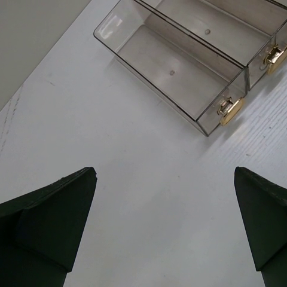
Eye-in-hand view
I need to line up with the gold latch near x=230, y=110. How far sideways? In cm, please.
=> right 7.2
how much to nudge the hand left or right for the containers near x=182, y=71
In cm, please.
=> right 2.2
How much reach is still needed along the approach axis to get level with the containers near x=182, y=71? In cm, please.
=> 22.4
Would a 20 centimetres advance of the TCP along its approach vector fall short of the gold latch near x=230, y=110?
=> No
